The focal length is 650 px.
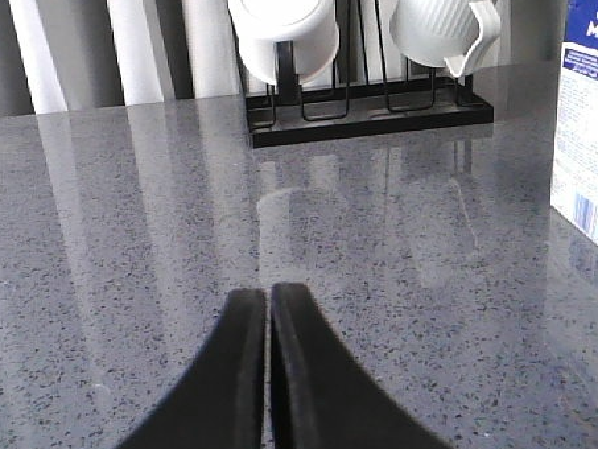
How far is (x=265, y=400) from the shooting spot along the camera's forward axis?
23.7 cm

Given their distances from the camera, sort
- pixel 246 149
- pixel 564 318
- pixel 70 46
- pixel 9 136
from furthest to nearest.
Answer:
pixel 70 46 > pixel 9 136 > pixel 246 149 > pixel 564 318

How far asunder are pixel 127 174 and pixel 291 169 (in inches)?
5.59

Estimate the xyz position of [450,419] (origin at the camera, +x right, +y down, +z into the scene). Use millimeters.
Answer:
(61, 78, 274)

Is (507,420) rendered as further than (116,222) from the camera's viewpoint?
No

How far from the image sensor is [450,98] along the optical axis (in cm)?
65.3

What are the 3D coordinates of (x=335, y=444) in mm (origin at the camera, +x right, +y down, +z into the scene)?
(4, 23, 70)

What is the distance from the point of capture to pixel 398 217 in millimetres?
436

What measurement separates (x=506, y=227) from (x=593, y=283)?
72 millimetres

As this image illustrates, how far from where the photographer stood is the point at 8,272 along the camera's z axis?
0.41m

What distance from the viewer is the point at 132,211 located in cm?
47.8

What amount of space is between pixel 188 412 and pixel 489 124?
1.810ft

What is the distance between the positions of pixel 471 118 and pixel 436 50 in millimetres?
74

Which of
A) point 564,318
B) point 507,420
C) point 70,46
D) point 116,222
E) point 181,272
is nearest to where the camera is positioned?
point 507,420

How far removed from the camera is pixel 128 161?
0.58 m

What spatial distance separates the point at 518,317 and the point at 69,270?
0.869 ft

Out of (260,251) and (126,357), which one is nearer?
(126,357)

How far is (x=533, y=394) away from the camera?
11.14 inches

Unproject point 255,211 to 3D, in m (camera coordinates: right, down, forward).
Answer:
(-0.031, -0.009, 0.461)

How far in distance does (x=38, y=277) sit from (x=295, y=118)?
32.5 cm

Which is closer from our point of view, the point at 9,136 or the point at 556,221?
the point at 556,221

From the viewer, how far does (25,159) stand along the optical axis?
0.60 m

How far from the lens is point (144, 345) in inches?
13.07
